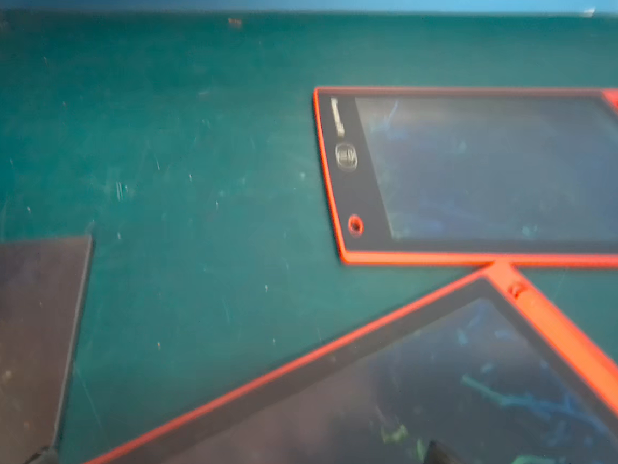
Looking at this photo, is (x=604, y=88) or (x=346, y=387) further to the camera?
(x=604, y=88)

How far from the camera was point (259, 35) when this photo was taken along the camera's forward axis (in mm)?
319

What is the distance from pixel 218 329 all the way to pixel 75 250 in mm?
86

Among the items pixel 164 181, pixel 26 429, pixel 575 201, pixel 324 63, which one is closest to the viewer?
pixel 26 429

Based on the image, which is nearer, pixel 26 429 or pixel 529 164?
pixel 26 429

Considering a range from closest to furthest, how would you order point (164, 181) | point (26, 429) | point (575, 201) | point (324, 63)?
point (26, 429) → point (164, 181) → point (575, 201) → point (324, 63)

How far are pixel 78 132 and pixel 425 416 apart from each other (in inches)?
9.69

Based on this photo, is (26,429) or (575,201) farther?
(575,201)

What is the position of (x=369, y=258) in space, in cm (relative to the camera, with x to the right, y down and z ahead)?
(2.8, 1.3, 18.9)

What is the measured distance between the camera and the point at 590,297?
198 mm

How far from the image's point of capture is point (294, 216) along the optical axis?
0.201m

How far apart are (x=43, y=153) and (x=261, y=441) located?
0.675 feet

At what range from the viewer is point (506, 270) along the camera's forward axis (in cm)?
19.7

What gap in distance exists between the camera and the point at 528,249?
20.8 centimetres

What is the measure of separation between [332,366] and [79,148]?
19.5cm

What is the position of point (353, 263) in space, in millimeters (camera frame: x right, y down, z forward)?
(20, 15, 188)

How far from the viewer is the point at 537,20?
38.5cm

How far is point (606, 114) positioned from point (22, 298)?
0.374 m

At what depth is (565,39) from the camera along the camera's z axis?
0.366 metres

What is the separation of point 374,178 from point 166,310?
138mm

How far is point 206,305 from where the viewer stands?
162mm

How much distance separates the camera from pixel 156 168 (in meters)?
0.209

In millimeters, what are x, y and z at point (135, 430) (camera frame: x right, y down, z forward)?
(-66, 70, 125)
